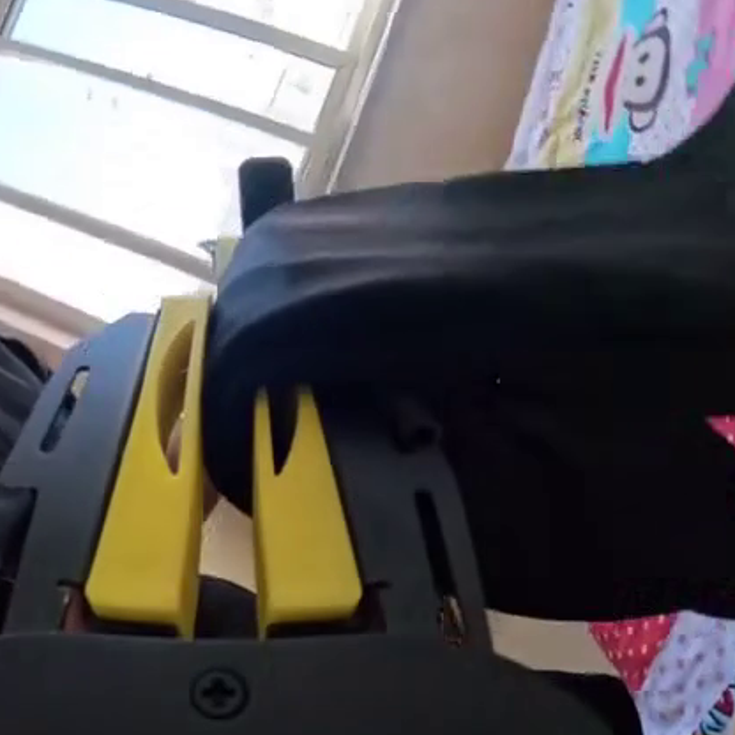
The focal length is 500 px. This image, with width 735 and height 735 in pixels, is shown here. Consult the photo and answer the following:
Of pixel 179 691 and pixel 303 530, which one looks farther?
pixel 303 530

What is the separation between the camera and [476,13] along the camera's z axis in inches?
38.91

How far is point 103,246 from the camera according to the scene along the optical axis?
115.0 centimetres

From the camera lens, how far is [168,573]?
61mm

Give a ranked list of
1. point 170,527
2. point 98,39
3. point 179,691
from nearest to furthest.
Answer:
point 179,691 < point 170,527 < point 98,39

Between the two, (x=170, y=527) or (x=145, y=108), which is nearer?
(x=170, y=527)

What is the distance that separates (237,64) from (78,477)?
1.318 m

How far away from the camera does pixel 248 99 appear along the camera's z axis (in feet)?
3.663

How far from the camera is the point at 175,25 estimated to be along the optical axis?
3.390 ft

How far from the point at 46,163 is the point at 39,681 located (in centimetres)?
142.4

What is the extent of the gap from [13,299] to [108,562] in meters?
1.411

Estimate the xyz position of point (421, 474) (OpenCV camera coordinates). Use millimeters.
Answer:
(9, 18, 84)

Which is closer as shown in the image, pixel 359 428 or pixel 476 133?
pixel 359 428

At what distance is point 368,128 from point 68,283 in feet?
2.917

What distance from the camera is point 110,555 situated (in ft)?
0.199

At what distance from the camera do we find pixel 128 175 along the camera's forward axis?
1112 millimetres

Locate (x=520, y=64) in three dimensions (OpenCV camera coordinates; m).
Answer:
(0.399, -0.673, 1.027)

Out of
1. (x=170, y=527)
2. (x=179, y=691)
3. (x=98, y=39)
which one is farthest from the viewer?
(x=98, y=39)

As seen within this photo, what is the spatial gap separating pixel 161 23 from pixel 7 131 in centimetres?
53.4

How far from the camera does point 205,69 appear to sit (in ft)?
3.538

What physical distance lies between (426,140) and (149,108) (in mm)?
707

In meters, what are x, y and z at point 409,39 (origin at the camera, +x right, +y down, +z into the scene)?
(0.137, -0.722, 0.988)

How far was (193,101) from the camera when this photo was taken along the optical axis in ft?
3.540
